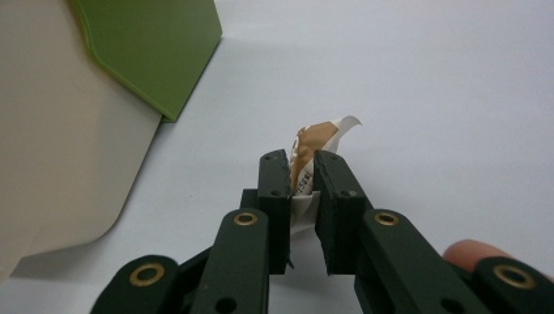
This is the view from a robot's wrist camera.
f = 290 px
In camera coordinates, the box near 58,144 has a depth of 11 cm.
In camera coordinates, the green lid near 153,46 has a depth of 16 cm.
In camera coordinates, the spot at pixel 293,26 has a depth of 26 cm.
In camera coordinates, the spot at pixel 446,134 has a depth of 15 cm.
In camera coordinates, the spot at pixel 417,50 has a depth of 21 cm.
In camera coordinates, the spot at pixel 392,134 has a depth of 16 cm.
